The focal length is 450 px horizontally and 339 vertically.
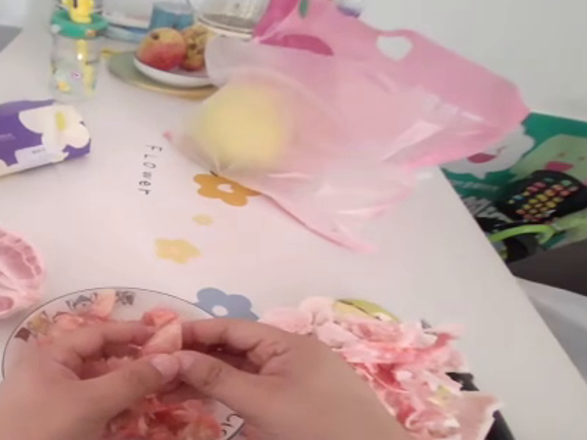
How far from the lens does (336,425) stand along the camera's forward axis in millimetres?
203

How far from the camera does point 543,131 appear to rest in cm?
167.1

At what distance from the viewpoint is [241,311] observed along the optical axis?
466mm

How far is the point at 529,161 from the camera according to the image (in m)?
1.739

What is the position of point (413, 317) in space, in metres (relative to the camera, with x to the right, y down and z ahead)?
(0.127, 0.144, 0.563)

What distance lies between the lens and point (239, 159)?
0.645m

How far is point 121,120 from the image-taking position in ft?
2.460

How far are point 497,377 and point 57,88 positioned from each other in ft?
2.585

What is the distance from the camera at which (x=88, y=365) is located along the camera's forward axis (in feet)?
0.734

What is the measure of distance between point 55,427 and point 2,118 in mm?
523

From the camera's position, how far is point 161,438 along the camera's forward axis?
0.278 metres

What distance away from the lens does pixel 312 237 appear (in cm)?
63.7

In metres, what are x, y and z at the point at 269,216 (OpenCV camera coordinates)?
(-0.030, -0.007, 0.647)

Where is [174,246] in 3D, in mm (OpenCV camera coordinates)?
(-127, 33, 521)
